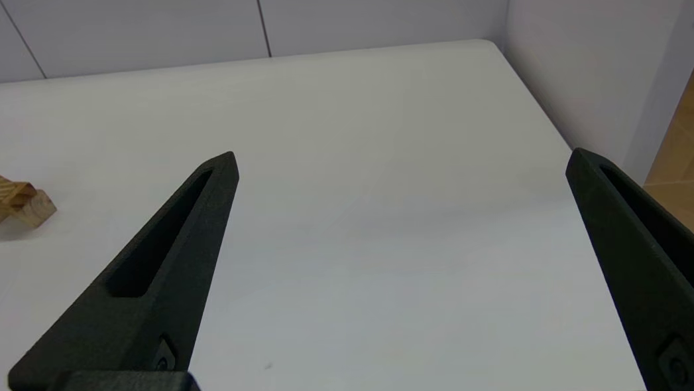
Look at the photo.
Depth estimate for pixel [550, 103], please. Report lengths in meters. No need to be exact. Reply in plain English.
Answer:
Pixel [550, 103] appears at a camera distance of 0.52 m.
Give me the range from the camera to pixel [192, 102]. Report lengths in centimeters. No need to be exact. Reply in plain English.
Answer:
The estimated depth of pixel [192, 102] from the camera is 60 cm.
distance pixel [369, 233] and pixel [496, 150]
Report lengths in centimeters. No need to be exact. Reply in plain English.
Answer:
The 3D distance between pixel [369, 233] and pixel [496, 150] comes to 18 cm.
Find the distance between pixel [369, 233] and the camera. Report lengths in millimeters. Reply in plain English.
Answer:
The camera sees pixel [369, 233] at a depth of 371 mm.
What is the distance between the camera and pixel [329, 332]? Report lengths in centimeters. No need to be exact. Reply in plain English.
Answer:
The z-distance from the camera to pixel [329, 332] is 30 cm.
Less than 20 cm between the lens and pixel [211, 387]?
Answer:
no
